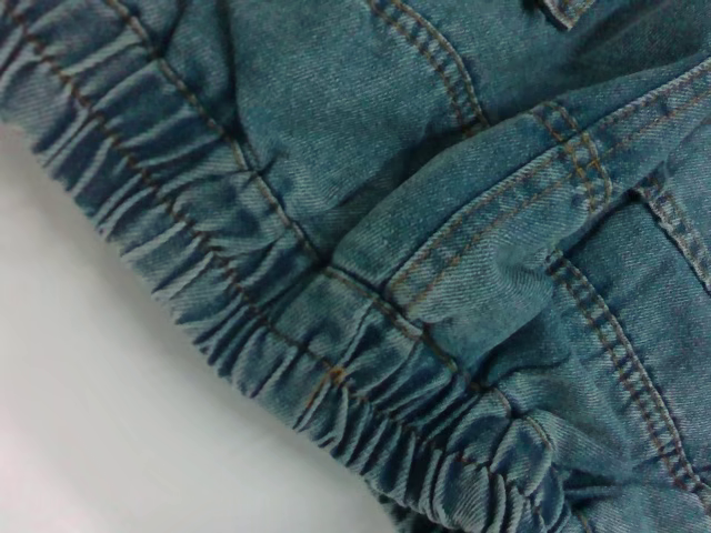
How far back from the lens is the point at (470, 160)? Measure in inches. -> 8.0 inches
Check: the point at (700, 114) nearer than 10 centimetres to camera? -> No
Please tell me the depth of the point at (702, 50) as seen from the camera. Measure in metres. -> 0.227 metres
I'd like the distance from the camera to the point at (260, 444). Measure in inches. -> 8.0 inches
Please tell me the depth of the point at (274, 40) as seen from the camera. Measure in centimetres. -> 19.3 centimetres
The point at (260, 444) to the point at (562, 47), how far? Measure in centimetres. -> 16.1 centimetres
